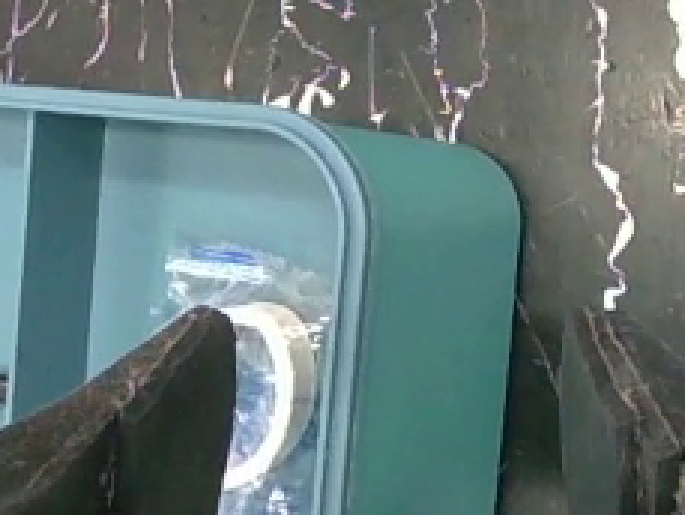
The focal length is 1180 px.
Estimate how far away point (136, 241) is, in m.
0.263
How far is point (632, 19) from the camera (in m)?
0.329
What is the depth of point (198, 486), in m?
0.128
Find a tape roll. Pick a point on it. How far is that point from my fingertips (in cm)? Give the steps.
Where the fingertips would meet: pixel (395, 329), depth ≈ 14.9 cm
Tape roll: pixel (267, 321), depth ≈ 23.9 cm
Ahead = object depth - fingertip depth = 23.9 - 14.9 = 9.0 cm
Right of the fingertips ≈ -3.1 cm
Down from the fingertips ≈ 0.9 cm
Straight-line distance = sqrt(ahead^2 + right^2 + down^2) = sqrt(9.0^2 + (-3.1)^2 + 0.9^2) = 9.6 cm
